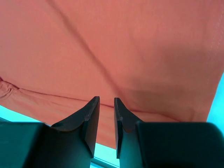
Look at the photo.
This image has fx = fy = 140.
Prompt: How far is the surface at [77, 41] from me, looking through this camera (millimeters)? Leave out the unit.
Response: 220

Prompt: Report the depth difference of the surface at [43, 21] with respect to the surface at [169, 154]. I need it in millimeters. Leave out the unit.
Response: 202

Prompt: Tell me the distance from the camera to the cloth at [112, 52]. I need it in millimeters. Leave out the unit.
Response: 204

